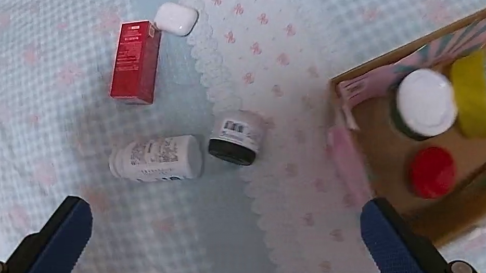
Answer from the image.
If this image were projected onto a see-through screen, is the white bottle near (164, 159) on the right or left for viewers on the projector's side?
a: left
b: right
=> a
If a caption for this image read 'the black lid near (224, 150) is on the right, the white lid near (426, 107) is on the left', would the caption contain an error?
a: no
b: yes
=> b
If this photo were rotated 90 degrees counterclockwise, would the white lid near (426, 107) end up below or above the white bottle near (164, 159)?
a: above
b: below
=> a
